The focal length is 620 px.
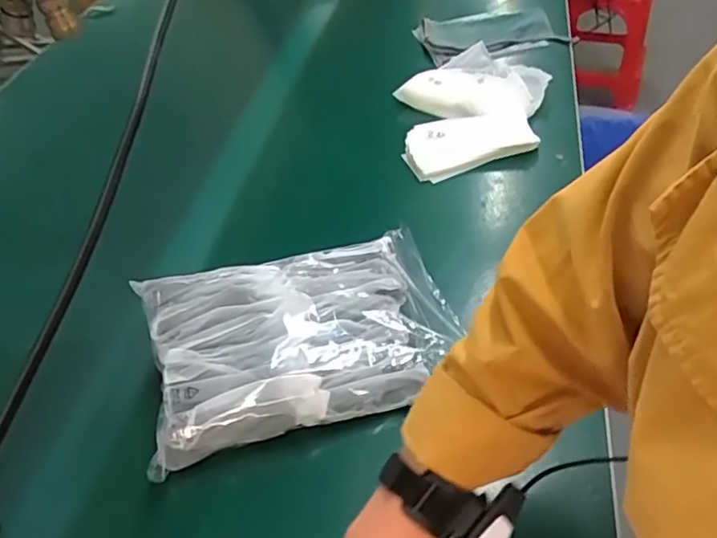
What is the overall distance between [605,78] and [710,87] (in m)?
2.010

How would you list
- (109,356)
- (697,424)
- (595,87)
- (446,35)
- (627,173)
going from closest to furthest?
(697,424) → (627,173) → (109,356) → (446,35) → (595,87)

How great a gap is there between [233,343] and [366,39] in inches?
29.17

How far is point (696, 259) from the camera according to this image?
0.756ft

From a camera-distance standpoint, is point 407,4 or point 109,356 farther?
point 407,4

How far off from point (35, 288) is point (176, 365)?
0.353 metres

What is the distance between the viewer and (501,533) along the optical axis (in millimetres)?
415

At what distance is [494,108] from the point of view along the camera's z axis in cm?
92.0

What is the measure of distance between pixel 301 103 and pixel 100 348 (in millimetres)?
533

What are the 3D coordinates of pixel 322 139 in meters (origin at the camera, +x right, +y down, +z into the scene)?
(-0.067, -0.238, 1.137)

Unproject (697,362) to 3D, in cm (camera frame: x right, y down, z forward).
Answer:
(12.6, 3.5, 23.1)

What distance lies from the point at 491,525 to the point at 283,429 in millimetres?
227

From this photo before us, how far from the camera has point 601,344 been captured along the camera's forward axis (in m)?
0.330

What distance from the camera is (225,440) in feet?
1.845

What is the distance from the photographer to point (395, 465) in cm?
41.9

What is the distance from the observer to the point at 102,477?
61.5cm

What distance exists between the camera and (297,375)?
0.573 metres

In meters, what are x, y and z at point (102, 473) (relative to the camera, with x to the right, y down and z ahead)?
(-0.257, 0.205, 0.621)

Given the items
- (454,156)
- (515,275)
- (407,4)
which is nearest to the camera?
(515,275)

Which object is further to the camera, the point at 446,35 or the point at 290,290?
the point at 446,35

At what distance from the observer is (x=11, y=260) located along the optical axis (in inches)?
31.18

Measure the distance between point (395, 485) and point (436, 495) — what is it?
0.089 feet

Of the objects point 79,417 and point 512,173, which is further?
point 512,173
